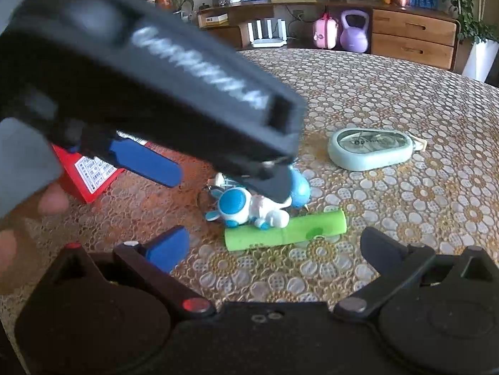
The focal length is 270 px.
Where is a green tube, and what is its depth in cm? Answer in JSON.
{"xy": [302, 228], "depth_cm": 16.5}
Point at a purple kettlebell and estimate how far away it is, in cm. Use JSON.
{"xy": [353, 39], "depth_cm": 138.6}
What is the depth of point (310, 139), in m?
0.269
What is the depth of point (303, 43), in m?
1.661
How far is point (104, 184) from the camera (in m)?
0.234
